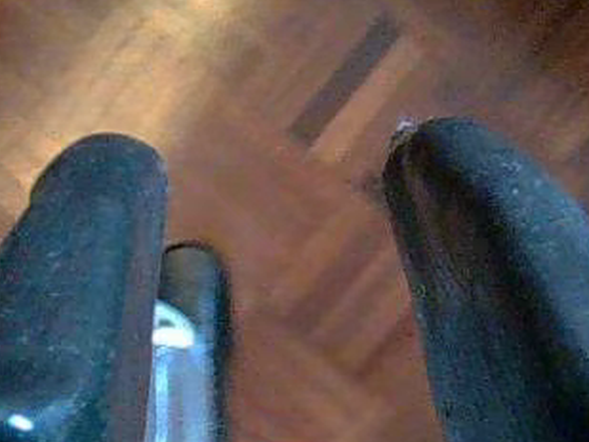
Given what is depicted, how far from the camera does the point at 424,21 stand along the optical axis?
0.646m

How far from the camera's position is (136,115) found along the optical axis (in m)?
0.656

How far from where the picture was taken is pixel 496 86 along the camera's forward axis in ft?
2.140

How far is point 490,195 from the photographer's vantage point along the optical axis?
0.075 meters

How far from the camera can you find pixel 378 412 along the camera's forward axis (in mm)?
675

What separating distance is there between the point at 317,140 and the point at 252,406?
0.788ft

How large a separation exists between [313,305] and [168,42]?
0.257 metres

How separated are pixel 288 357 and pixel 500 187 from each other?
2.010ft

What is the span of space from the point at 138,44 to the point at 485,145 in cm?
60.2

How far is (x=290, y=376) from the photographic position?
0.677 meters

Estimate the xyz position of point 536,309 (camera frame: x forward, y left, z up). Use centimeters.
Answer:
(6.4, -2.0, -0.7)

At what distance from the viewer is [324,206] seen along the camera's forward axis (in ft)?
2.173

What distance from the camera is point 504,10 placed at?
64.3 cm

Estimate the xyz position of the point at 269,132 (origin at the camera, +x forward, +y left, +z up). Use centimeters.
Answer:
(65.6, 2.1, 7.5)

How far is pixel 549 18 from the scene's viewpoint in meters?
0.643

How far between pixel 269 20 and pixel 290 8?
0.020m

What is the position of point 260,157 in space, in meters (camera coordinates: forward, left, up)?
(0.659, 0.029, 0.054)
